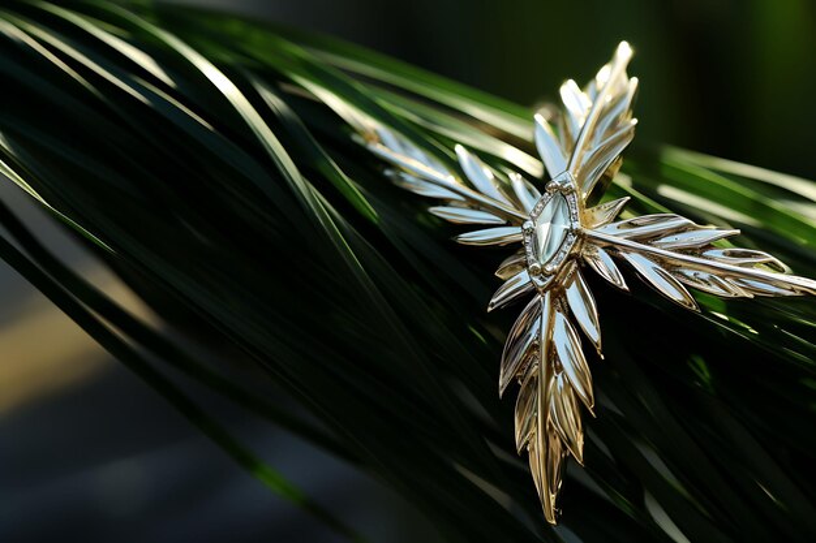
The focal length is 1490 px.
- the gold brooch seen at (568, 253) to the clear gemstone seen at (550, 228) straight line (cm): 0.5
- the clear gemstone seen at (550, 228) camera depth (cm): 18.1
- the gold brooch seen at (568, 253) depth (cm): 17.8
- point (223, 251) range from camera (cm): 20.1
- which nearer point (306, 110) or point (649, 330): point (649, 330)
